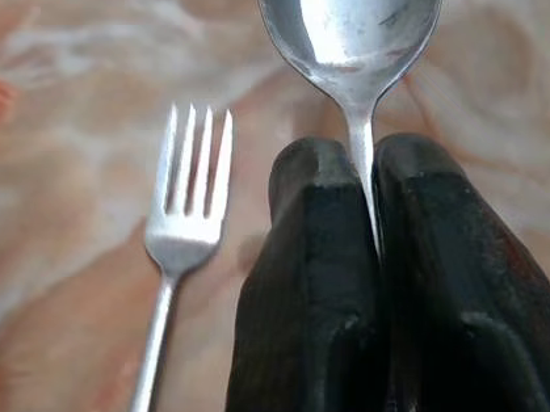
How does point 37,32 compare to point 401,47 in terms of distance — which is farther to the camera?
point 37,32

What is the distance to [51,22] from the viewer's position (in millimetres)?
215

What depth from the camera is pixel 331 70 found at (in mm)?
119

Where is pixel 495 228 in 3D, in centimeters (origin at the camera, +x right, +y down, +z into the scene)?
(2.8, 0.3, 6.7)

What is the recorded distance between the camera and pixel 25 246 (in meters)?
0.16

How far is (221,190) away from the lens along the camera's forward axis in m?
0.17

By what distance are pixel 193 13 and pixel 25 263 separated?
12.7 cm

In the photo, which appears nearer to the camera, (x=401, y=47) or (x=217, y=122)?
(x=401, y=47)

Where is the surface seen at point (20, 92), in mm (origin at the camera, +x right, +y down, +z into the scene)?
(-94, -42, 194)

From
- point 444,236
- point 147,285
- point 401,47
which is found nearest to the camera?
point 444,236

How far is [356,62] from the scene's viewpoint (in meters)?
0.12

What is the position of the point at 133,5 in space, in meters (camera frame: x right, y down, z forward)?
(-0.062, -0.087, 0.225)

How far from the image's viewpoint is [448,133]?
0.659ft

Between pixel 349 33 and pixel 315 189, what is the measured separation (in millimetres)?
58

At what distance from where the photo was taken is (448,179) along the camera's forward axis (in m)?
0.07

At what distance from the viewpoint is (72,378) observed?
143mm

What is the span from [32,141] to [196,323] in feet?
0.29

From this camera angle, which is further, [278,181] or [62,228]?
[62,228]

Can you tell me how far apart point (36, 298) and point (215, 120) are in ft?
0.28

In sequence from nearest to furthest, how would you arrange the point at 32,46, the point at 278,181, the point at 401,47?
the point at 278,181
the point at 401,47
the point at 32,46

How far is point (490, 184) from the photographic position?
0.623 feet

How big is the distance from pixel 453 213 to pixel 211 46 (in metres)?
0.17
